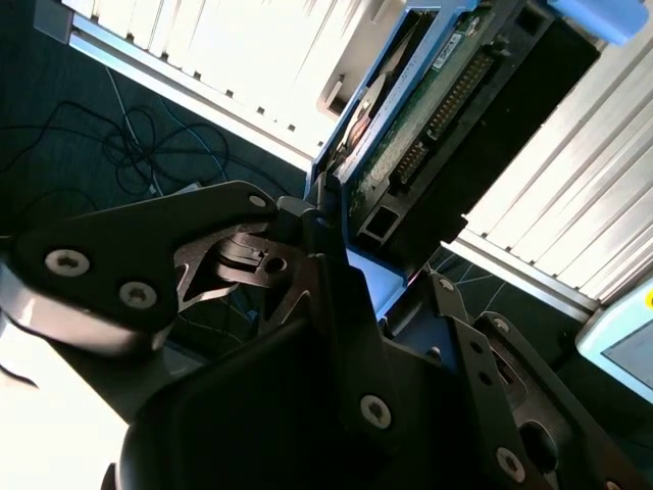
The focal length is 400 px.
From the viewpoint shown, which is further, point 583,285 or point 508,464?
point 583,285

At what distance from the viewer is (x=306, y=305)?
92mm

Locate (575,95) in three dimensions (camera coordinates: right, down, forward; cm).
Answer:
(27.2, -16.0, 43.2)

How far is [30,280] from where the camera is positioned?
63 mm

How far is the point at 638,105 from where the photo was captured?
43.3cm

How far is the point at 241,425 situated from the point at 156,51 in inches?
18.98

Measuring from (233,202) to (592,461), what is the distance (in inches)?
4.07

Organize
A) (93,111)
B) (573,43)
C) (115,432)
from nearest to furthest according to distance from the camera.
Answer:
(115,432) → (573,43) → (93,111)

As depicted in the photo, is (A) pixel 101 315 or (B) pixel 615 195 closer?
(A) pixel 101 315

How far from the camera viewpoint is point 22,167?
4.700 ft

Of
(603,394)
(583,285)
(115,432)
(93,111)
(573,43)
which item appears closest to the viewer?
(115,432)

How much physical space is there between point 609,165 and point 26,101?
1627mm

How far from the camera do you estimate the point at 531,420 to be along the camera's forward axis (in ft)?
0.337

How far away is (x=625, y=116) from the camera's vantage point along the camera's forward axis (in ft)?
1.442

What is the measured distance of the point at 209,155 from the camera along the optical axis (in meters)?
1.387

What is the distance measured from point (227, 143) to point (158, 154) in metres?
0.251

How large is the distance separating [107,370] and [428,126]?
101 millimetres

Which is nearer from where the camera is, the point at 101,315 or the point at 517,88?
the point at 101,315

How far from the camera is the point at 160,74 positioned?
45.4 cm

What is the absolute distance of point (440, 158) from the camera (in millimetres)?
120

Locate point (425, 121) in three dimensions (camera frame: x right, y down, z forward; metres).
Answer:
(0.030, -0.036, 0.119)

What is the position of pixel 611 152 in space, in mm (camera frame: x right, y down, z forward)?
(330, -104, 459)

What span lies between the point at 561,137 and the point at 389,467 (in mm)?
492
